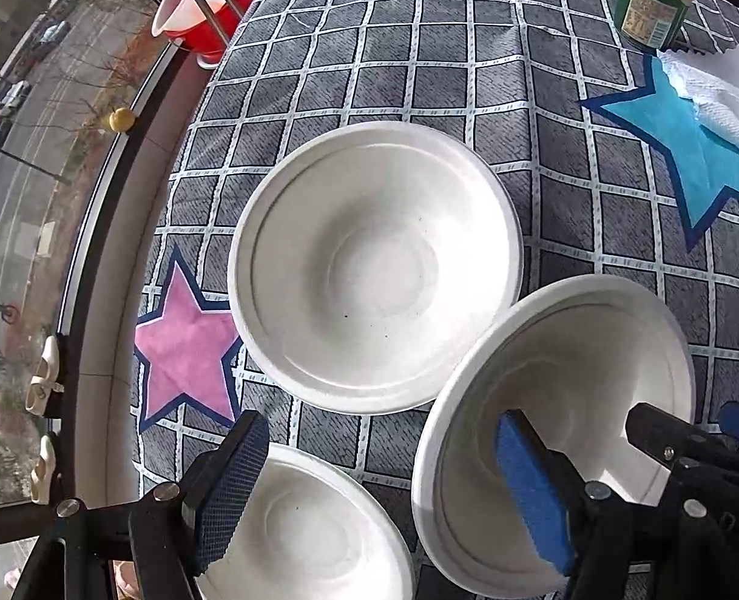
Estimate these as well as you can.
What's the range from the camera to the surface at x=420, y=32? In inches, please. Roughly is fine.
The camera is 10 inches from the surface at x=420, y=32.

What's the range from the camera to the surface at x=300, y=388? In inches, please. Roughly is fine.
The camera is 7 inches from the surface at x=300, y=388.

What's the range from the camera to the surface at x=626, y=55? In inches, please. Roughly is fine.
The camera is 8 inches from the surface at x=626, y=55.

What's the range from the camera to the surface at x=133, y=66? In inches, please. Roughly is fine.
The camera is 38 inches from the surface at x=133, y=66.

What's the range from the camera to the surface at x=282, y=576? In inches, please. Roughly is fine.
The camera is 7 inches from the surface at x=282, y=576.

